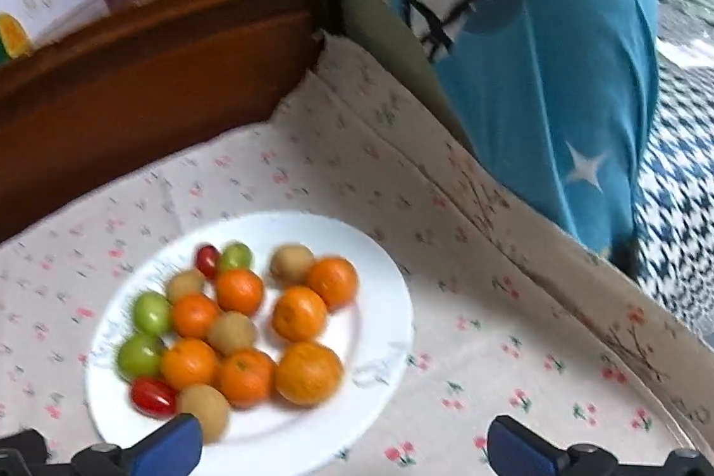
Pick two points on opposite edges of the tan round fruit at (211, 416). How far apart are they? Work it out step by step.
Physical span ≈ 3.0 cm
Edge pixels: (188, 387), (224, 433)
Span in pixels = sqrt((224 - 188)^2 + (433 - 387)^2) = 58 px
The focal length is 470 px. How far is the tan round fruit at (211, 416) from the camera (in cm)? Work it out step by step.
Depth = focal length * physical span / span in pixels = 470 * 3.0 / 58 = 24.3 cm
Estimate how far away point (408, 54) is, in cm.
28.4
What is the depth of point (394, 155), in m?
0.326
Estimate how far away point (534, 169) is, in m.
0.201
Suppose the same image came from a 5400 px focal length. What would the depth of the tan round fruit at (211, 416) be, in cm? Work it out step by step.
Depth = focal length * physical span / span in pixels = 5400 * 3.0 / 58 = 279.3 cm
